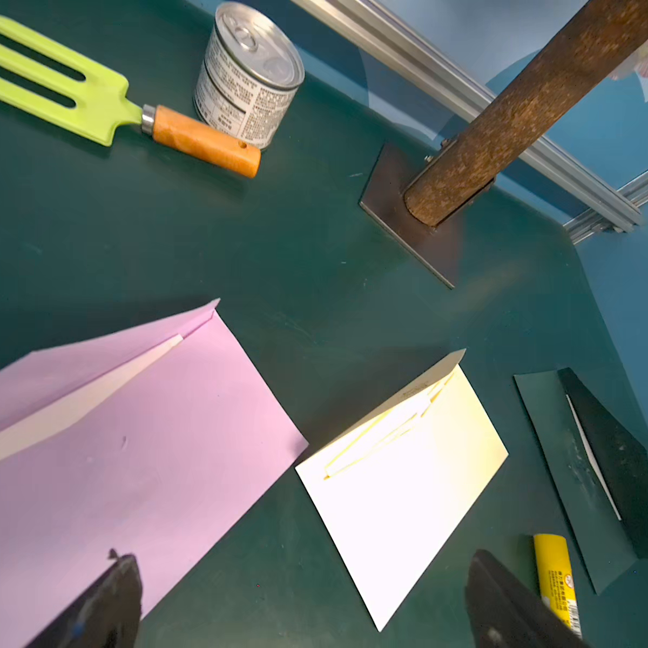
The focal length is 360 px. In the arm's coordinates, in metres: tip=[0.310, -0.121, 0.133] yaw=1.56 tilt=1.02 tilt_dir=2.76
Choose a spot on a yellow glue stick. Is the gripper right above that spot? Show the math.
Yellow glue stick: pixel (551, 545)
Going straight down, the gripper lands at: (187, 547)
Gap right in the picture ≈ 0.316 m
Gap up in the picture ≈ -0.003 m
Picture right, in the arm's axes = (cos(yaw), sin(yaw)) = (cos(1.56), sin(1.56)) = (0.011, 1.000)
Picture up, in the arm's axes = (-sin(yaw), cos(yaw)) = (-1.000, 0.011)
Move = gap right × picture right + gap up × picture up = 0.316 × (0.011, 1.000) + (-0.003) × (-1.000, 0.011) = (0.006, 0.316) m
New position = tip + move = (0.310, -0.121) + (0.006, 0.316) = (0.316, 0.195) m
Distance to move = √(0.006² + 0.316²) = 0.316 m
Lined up (within 0.02 m)? 0.316 ≥ 0.02, so no
